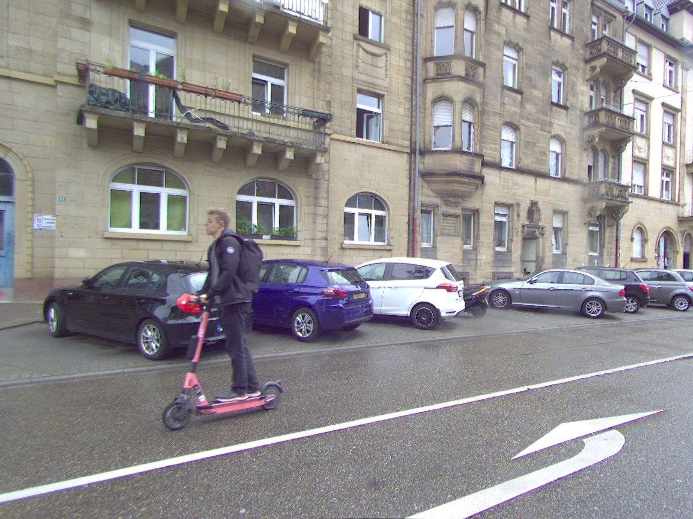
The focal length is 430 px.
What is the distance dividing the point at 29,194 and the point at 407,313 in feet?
32.3

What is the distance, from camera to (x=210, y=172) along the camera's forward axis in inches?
506

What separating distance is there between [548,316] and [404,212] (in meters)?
6.83

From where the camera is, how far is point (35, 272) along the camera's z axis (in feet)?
37.1

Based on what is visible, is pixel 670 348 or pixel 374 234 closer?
pixel 670 348

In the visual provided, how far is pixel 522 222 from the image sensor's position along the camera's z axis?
2010 centimetres

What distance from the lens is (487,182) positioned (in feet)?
62.1

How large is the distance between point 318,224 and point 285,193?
2.88 metres

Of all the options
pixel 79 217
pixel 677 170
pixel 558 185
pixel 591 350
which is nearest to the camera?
pixel 591 350

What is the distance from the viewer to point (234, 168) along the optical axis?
13166 mm

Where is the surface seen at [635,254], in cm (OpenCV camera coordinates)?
(1763, -32, 2498)

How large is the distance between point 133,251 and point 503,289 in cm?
1108

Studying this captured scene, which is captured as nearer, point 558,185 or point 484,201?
point 484,201

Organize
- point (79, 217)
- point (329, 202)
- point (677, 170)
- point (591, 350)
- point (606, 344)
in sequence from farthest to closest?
1. point (677, 170)
2. point (329, 202)
3. point (79, 217)
4. point (606, 344)
5. point (591, 350)

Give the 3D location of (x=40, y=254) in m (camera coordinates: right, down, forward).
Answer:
(-7.75, -0.11, 11.35)

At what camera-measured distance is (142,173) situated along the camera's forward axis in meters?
17.4

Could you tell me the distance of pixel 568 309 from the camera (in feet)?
44.4

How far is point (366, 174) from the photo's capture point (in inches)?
625

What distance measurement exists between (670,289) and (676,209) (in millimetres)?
15777

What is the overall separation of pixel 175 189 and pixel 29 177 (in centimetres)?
333

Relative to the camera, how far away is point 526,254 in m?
21.4

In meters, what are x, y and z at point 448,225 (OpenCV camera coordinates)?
(4.40, -1.40, 18.07)

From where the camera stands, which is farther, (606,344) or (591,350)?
(606,344)
